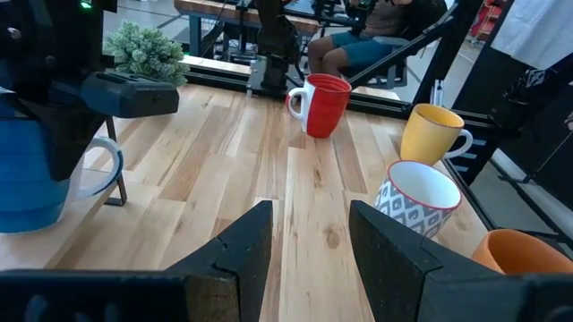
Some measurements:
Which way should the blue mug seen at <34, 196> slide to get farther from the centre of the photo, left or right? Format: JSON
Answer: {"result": "left"}
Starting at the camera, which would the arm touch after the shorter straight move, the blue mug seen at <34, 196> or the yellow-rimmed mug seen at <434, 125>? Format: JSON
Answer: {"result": "the blue mug"}
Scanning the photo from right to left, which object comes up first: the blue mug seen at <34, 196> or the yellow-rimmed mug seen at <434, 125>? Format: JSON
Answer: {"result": "the yellow-rimmed mug"}
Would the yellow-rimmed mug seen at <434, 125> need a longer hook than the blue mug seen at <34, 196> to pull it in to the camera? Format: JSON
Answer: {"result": "yes"}
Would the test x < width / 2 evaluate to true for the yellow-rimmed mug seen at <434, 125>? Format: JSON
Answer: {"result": "no"}
